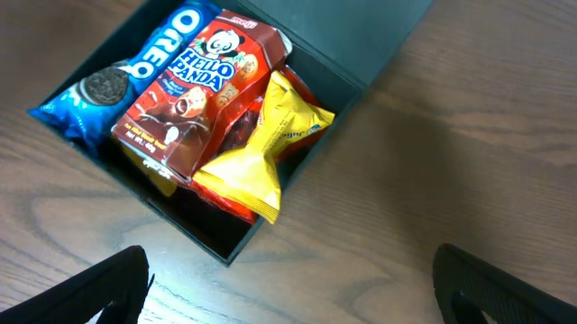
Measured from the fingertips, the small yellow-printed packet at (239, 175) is 12 centimetres away.
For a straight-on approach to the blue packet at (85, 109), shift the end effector 15 centimetres left and 2 centimetres up.
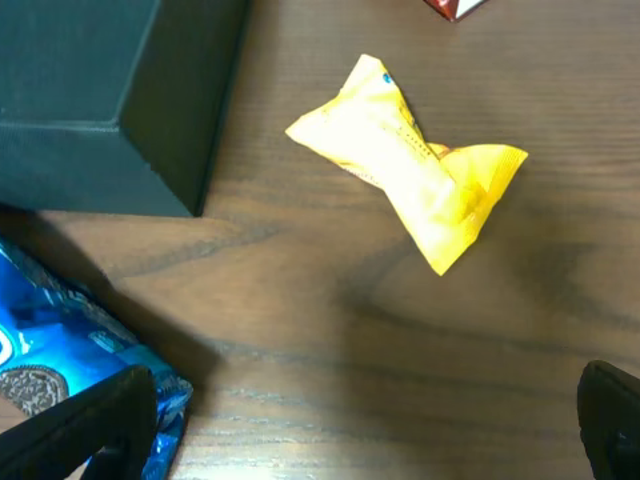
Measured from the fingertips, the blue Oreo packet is 15 centimetres away.
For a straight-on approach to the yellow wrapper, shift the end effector 3 centimetres right and 2 centimetres up.
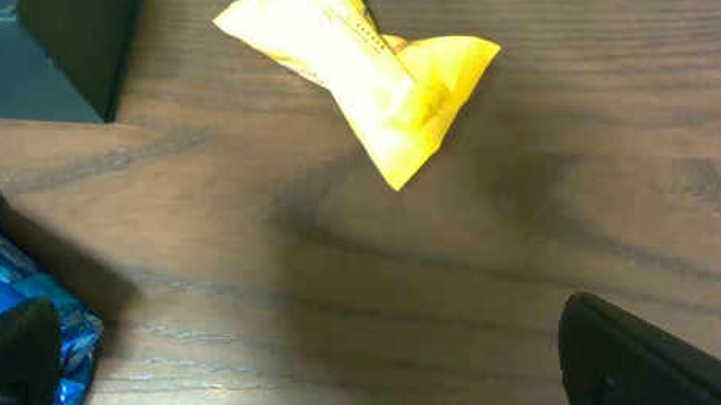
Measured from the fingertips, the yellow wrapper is 11 centimetres away.
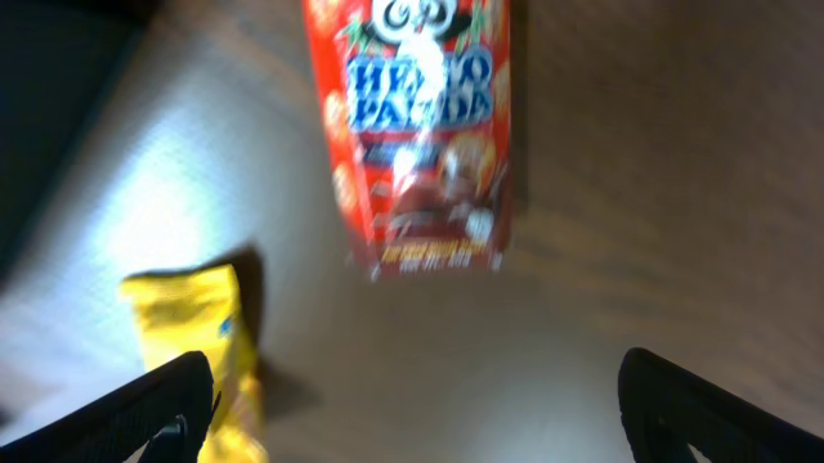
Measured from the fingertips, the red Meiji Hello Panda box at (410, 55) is 11 centimetres away.
